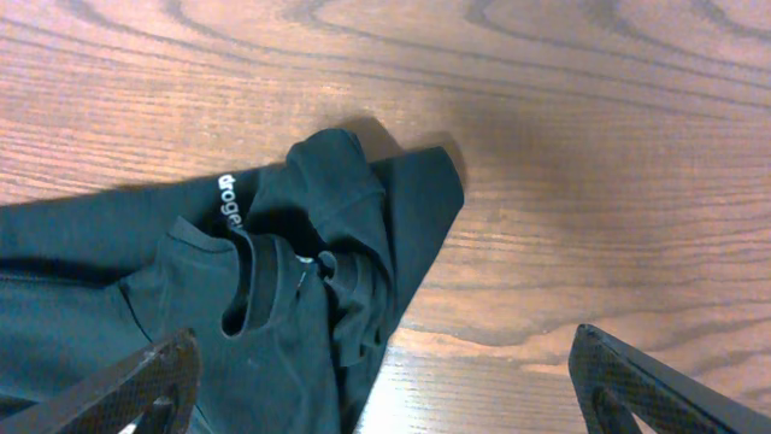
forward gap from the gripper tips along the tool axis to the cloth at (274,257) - 140 millimetres.
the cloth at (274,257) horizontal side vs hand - Left.
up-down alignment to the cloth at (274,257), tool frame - Down 55 millimetres.
